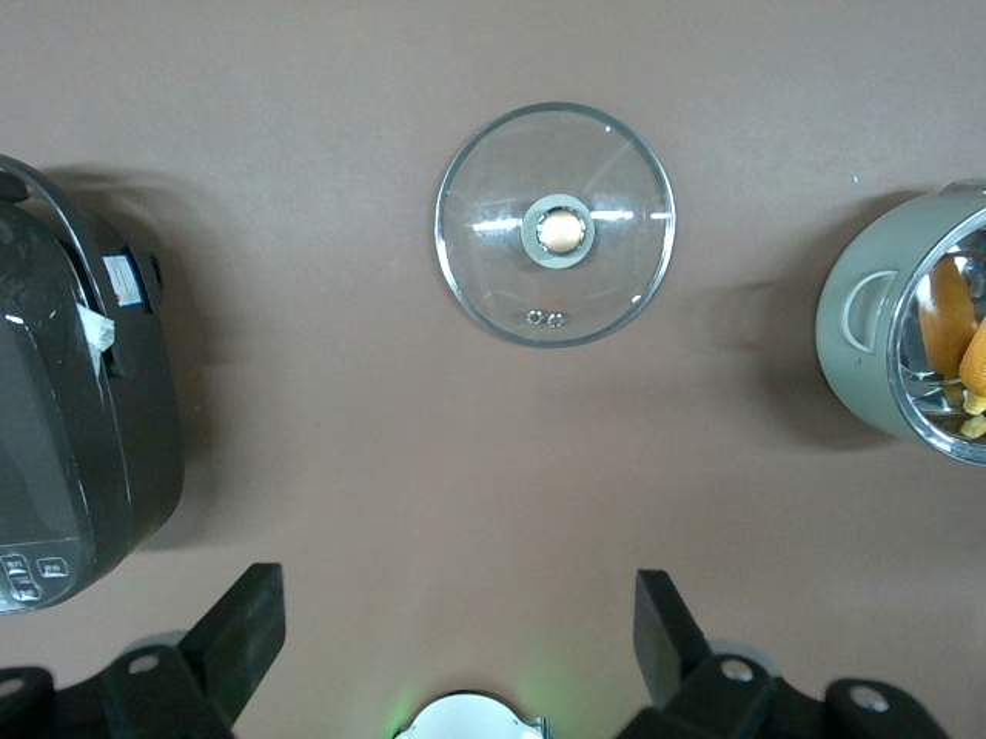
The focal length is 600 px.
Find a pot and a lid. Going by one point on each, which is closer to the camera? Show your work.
Pot: pixel (863, 331), depth ≈ 52.0 cm
Lid: pixel (617, 268), depth ≈ 61.5 cm
Depths: 52.0 < 61.5
Closer to the camera: pot
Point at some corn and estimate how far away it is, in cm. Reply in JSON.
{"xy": [949, 308], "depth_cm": 52.7}
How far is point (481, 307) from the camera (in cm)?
62.3
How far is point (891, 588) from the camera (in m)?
0.701
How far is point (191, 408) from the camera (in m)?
0.648
